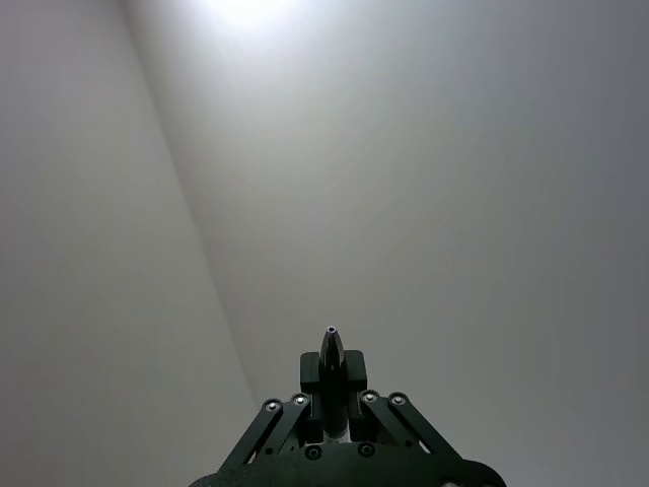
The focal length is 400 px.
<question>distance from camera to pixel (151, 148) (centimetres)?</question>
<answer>It's 78.2 cm away.</answer>
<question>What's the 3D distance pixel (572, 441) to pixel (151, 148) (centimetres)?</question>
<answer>Looks like 82.9 cm.</answer>
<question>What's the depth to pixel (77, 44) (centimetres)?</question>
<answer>70.9 cm.</answer>
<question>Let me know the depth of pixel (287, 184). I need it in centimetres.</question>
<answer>About 69.9 cm.</answer>
